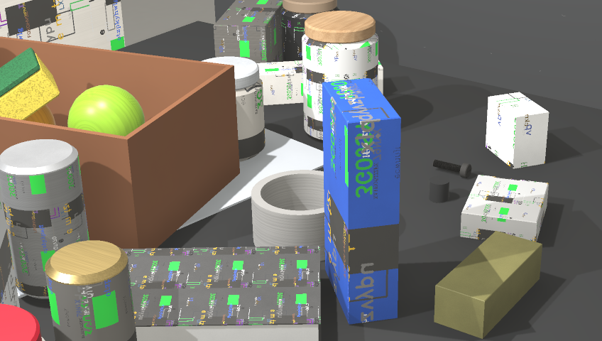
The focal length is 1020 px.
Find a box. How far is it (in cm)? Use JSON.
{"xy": [361, 198], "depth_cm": 77.6}
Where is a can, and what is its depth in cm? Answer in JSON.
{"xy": [41, 207], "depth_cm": 82.4}
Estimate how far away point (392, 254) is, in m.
0.803
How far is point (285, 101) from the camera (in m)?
1.262
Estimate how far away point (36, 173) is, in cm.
81.2
